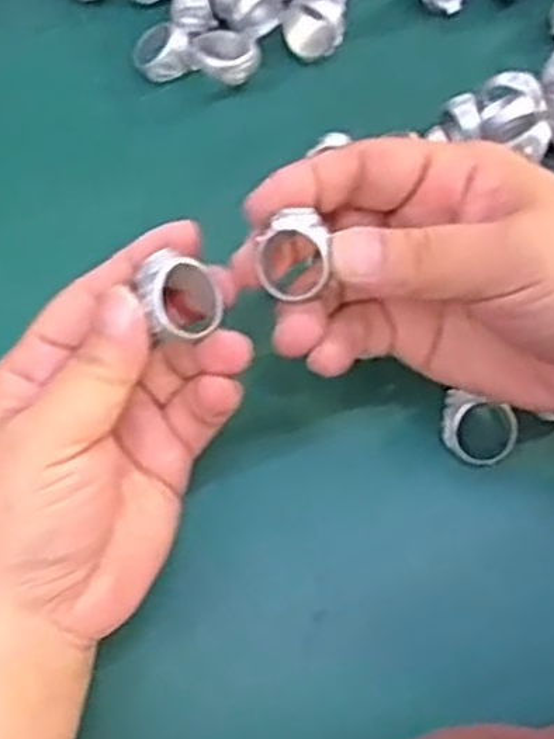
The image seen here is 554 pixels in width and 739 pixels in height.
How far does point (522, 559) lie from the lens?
0.333 meters

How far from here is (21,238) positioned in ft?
1.245

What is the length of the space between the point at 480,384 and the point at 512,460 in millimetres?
58

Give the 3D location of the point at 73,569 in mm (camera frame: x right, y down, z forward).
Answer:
(-57, 56, 250)

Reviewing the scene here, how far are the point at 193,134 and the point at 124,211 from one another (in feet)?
0.151

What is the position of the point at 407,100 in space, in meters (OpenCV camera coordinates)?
(0.057, -0.122, 0.413)

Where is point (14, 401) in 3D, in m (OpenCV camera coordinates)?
(-0.079, 0.009, 0.265)

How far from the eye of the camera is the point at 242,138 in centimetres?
39.7

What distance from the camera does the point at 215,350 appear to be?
267 mm

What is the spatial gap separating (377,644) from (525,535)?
0.067 metres

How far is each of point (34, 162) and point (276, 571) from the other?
206 mm

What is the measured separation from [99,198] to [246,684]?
0.677 ft

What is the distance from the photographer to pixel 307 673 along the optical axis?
1.038 ft

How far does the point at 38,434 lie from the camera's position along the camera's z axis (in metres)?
0.245

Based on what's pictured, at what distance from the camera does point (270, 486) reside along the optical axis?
332 millimetres

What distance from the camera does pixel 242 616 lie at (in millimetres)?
320

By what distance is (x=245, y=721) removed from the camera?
1.013 feet
